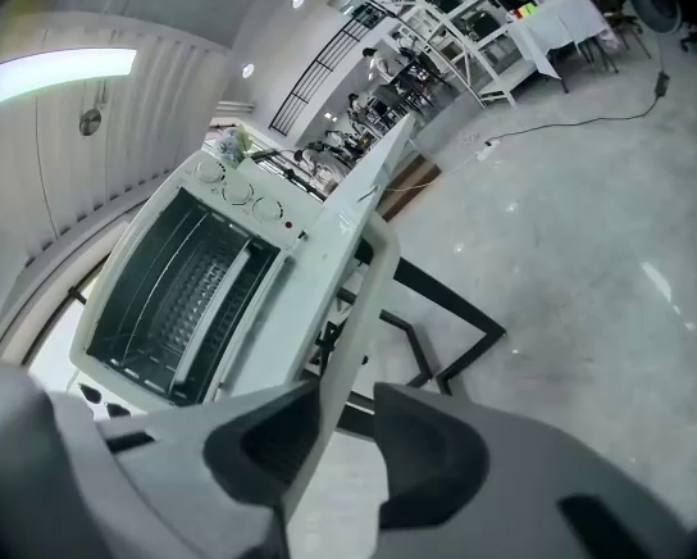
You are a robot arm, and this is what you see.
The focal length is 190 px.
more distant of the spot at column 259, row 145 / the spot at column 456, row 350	the spot at column 259, row 145
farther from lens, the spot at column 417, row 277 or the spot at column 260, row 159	the spot at column 260, row 159
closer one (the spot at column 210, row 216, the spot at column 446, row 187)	the spot at column 210, row 216
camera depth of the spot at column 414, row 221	1.61 m
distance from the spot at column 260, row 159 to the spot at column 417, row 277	6.21 m
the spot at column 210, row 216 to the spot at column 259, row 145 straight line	7.12 m
